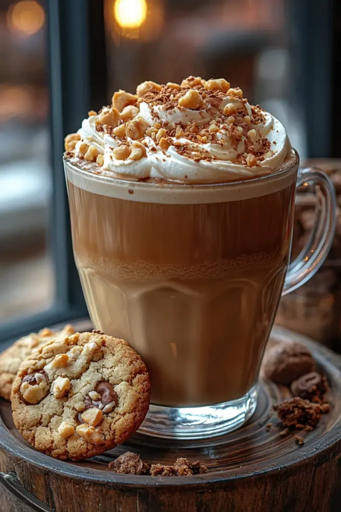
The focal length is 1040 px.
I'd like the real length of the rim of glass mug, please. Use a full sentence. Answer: Tip to tip, the rim of glass mug measures about 3.3 inches.
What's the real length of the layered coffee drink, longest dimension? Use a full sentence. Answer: The span of the layered coffee drink along its longest direction is 5.1 inches.
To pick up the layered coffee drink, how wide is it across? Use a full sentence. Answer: The estimated width of the layered coffee drink is 3.4 inches.
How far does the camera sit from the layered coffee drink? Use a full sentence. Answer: Looking through the camera, the layered coffee drink is about 15.7 inches away.
